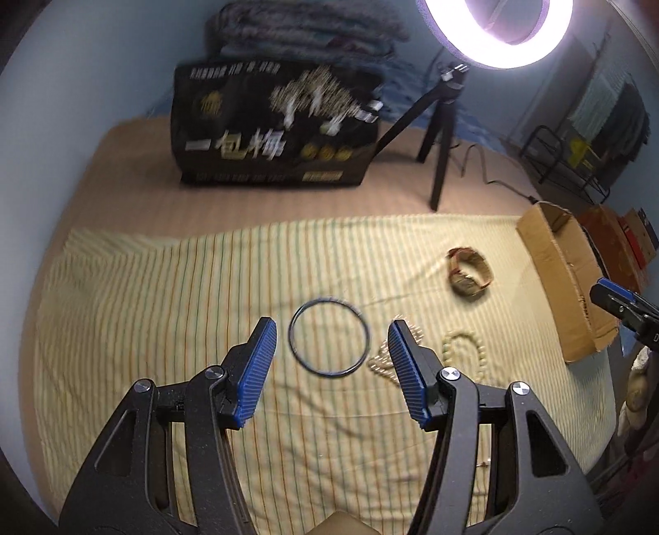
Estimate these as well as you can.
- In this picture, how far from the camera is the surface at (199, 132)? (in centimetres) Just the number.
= 22
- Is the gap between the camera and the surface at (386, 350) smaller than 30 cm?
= yep
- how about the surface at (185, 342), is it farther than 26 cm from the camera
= nope
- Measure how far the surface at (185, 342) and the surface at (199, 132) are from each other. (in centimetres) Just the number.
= 21
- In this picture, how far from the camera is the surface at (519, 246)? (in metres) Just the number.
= 0.33
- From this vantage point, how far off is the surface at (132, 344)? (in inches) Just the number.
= 6
